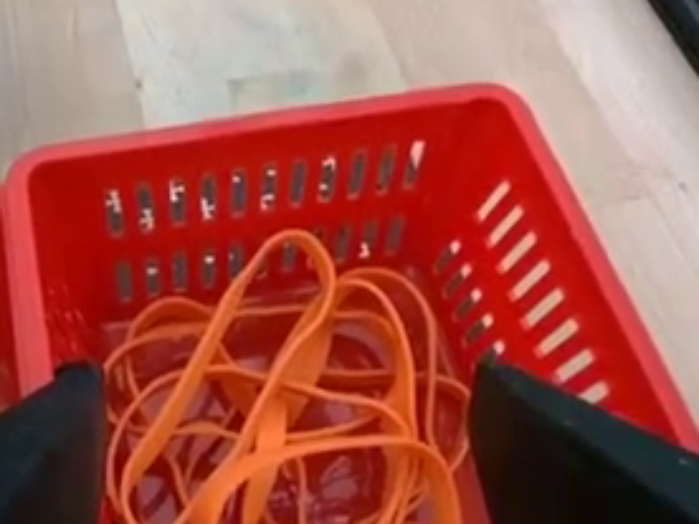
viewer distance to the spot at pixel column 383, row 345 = 0.207 m
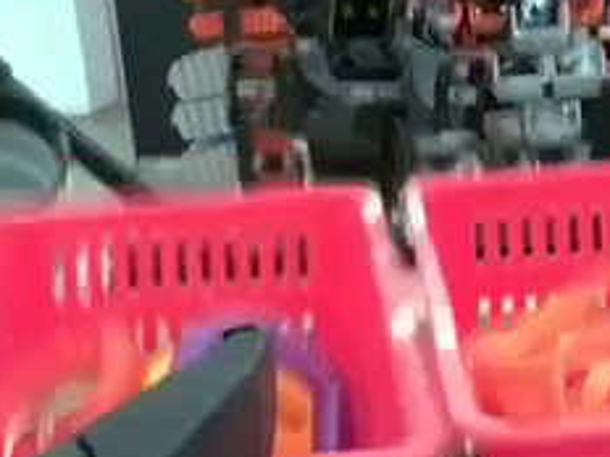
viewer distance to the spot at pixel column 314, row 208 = 0.243 m
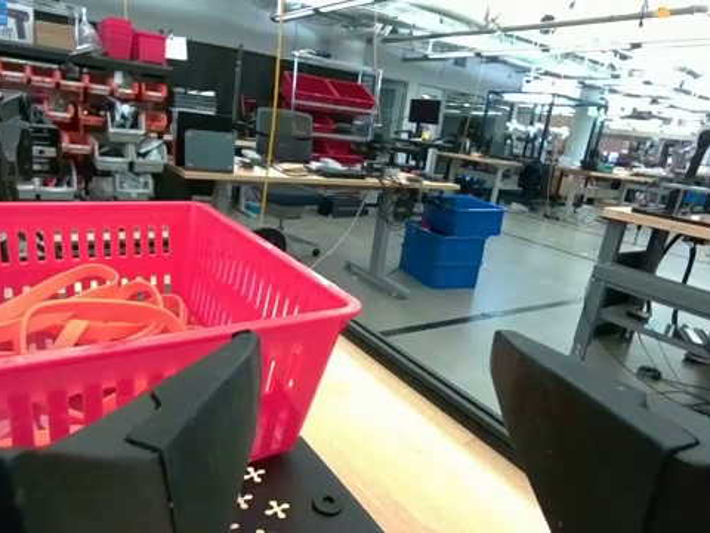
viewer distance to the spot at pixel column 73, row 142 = 2.130 m
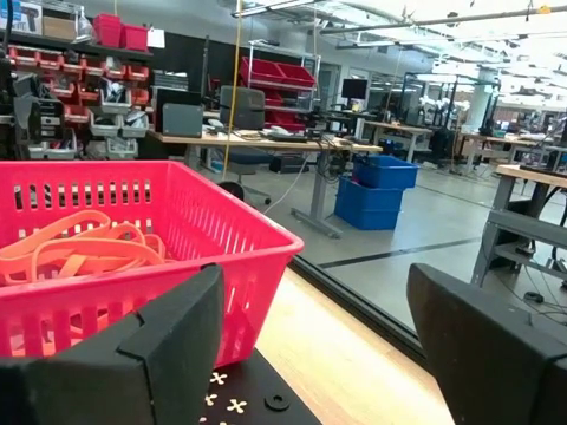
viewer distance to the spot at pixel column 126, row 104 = 2.167 m
